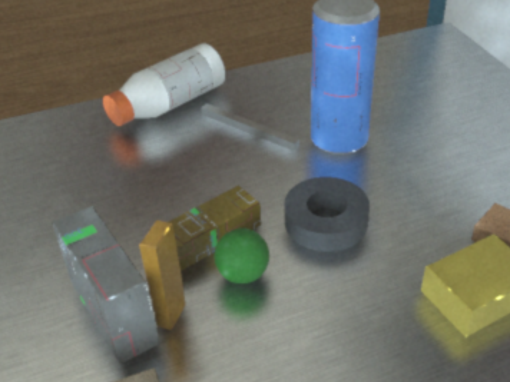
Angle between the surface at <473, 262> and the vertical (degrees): 90
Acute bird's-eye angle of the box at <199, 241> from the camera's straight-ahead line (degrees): 54
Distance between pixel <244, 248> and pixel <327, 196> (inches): 4
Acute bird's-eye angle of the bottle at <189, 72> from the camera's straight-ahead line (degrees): 49
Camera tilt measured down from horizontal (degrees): 41
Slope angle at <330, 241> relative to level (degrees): 89
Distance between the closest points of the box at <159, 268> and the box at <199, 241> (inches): 1
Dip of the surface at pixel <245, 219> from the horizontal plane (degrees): 89
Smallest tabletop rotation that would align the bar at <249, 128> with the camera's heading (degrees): 52
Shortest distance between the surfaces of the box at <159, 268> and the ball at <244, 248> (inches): 1
